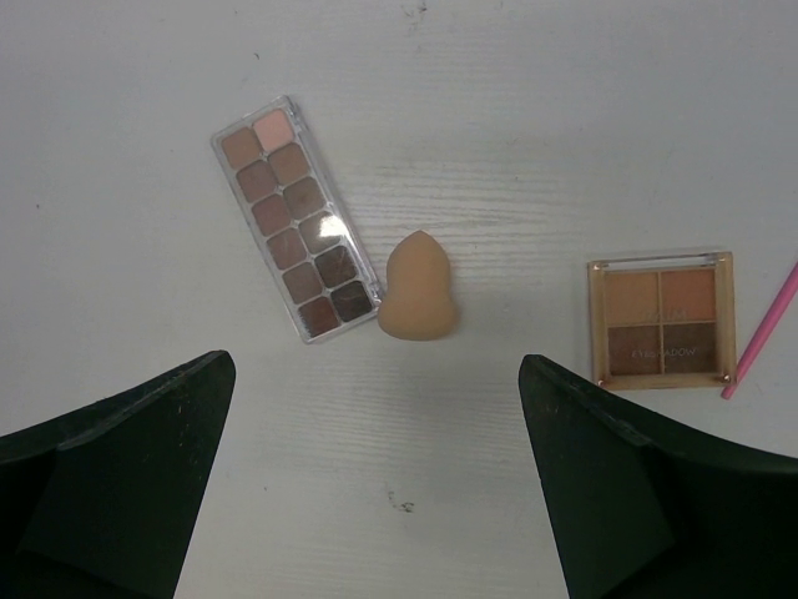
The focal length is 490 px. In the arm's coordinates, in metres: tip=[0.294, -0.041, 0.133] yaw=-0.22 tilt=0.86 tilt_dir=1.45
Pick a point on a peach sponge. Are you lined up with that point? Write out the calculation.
Peach sponge: at (419, 290)
Going straight down, the gripper lands at: (403, 337)
Error right in the image ≈ 0.007 m
Error up in the image ≈ 0.023 m
Image right, in the arm's axes = (cos(yaw), sin(yaw)) = (cos(-0.22), sin(-0.22)) = (0.976, -0.218)
Image up, in the arm's axes = (-sin(yaw), cos(yaw)) = (0.218, 0.976)
Move = error right * image right + error up * image up = 0.007 * (0.976, -0.218) + 0.023 * (0.218, 0.976) = (0.012, 0.021) m
New position = tip + move = (0.294, -0.041) + (0.012, 0.021) = (0.306, -0.020) m
Distance to move = sqrt(0.012^2 + 0.021^2) = 0.024 m
Lined up (within 0.02 m)? 0.024 >= 0.02, so no
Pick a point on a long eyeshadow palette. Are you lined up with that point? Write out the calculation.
Long eyeshadow palette: at (294, 220)
Going straight down, the gripper lands at: (403, 337)
Error right in the image ≈ -0.064 m
Error up in the image ≈ 0.062 m
Image right, in the arm's axes = (cos(yaw), sin(yaw)) = (cos(-0.22), sin(-0.22)) = (0.976, -0.218)
Image up, in the arm's axes = (-sin(yaw), cos(yaw)) = (0.218, 0.976)
Move = error right * image right + error up * image up = -0.064 * (0.976, -0.218) + 0.062 * (0.218, 0.976) = (-0.049, 0.074) m
New position = tip + move = (0.294, -0.041) + (-0.049, 0.074) = (0.245, 0.033) m
Distance to move = sqrt((-0.049)^2 + 0.074^2) = 0.089 m
Lined up (within 0.02 m)? 0.089 >= 0.02, so no
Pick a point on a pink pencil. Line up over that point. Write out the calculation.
Pink pencil: at (761, 331)
Going straight down, the gripper lands at: (403, 337)
Error right in the image ≈ 0.178 m
Error up in the image ≈ 0.004 m
Image right, in the arm's axes = (cos(yaw), sin(yaw)) = (cos(-0.22), sin(-0.22)) = (0.976, -0.218)
Image up, in the arm's axes = (-sin(yaw), cos(yaw)) = (0.218, 0.976)
Move = error right * image right + error up * image up = 0.178 * (0.976, -0.218) + 0.004 * (0.218, 0.976) = (0.175, -0.035) m
New position = tip + move = (0.294, -0.041) + (0.175, -0.035) = (0.469, -0.076) m
Distance to move = sqrt(0.175^2 + (-0.035)^2) = 0.178 m
Lined up before the move (within 0.02 m)? 0.178 >= 0.02, so no
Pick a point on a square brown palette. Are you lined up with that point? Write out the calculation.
Square brown palette: at (662, 320)
Going straight down, the gripper lands at: (403, 337)
Error right in the image ≈ 0.129 m
Error up in the image ≈ 0.009 m
Image right, in the arm's axes = (cos(yaw), sin(yaw)) = (cos(-0.22), sin(-0.22)) = (0.976, -0.218)
Image up, in the arm's axes = (-sin(yaw), cos(yaw)) = (0.218, 0.976)
Move = error right * image right + error up * image up = 0.129 * (0.976, -0.218) + 0.009 * (0.218, 0.976) = (0.128, -0.019) m
New position = tip + move = (0.294, -0.041) + (0.128, -0.019) = (0.422, -0.060) m
Distance to move = sqrt(0.128^2 + (-0.019)^2) = 0.129 m
Lined up (within 0.02 m)? 0.129 >= 0.02, so no
